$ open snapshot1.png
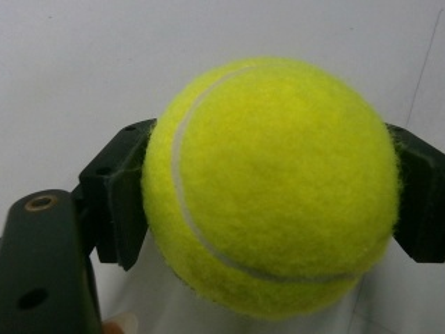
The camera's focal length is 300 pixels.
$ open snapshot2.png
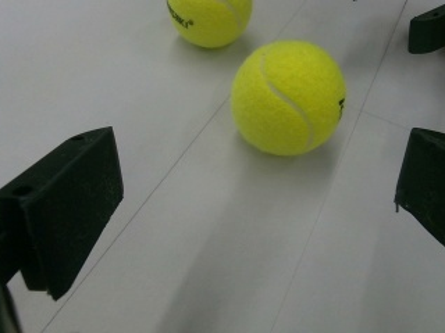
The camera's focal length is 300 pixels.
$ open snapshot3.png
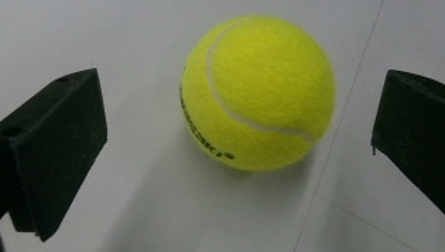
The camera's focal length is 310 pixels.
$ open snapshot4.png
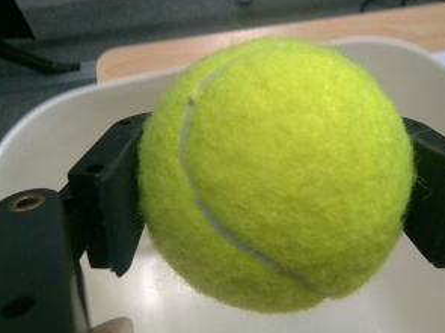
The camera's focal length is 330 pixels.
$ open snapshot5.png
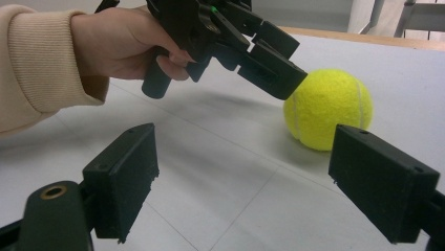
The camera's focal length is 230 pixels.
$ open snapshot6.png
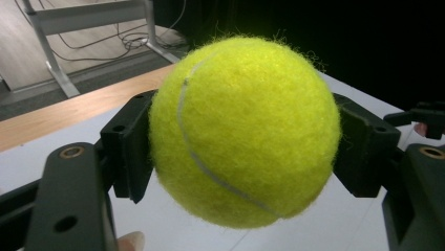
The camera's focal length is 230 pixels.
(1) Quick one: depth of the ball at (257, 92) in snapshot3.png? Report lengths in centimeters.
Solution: ~10.4 centimeters
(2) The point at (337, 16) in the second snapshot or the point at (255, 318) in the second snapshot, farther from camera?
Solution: the point at (337, 16) in the second snapshot
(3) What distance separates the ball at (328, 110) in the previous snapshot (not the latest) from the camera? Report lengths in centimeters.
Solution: ~16.5 centimeters
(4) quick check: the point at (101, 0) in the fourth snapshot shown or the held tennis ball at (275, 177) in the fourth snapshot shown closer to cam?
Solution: the held tennis ball at (275, 177) in the fourth snapshot shown
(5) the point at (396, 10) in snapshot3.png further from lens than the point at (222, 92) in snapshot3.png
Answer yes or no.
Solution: yes
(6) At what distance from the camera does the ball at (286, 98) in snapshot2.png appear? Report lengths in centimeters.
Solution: ~15.0 centimeters
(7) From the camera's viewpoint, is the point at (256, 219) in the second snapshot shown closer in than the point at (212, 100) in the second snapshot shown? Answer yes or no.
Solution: yes
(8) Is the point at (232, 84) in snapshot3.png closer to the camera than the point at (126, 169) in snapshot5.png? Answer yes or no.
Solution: no
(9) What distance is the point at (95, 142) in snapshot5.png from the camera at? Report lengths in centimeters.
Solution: ~24.9 centimeters
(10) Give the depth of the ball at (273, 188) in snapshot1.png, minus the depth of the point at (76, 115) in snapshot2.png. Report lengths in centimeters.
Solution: -16.3 centimeters
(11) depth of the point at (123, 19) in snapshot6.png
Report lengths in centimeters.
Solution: ~177.1 centimeters
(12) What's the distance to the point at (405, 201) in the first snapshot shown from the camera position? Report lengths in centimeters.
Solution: ~8.2 centimeters
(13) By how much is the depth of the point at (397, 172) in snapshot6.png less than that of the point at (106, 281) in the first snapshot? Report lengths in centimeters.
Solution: 3.0 centimeters
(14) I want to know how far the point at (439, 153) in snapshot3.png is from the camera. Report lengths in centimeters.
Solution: ~7.5 centimeters
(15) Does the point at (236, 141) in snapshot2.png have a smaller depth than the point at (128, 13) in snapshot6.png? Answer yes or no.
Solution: yes
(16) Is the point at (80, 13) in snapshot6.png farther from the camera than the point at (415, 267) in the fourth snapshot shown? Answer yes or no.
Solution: yes
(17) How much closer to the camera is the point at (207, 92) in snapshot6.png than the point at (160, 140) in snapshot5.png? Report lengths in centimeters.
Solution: 18.8 centimeters
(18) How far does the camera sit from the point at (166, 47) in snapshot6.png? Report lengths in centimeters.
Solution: ~210.2 centimeters
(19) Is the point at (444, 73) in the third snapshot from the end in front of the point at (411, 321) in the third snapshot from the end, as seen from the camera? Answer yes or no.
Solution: yes
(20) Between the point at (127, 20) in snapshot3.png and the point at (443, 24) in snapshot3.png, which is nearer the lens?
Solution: the point at (127, 20) in snapshot3.png
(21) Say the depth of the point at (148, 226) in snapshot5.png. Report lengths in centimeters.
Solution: ~16.6 centimeters
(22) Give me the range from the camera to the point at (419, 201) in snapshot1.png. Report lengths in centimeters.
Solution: ~7.6 centimeters
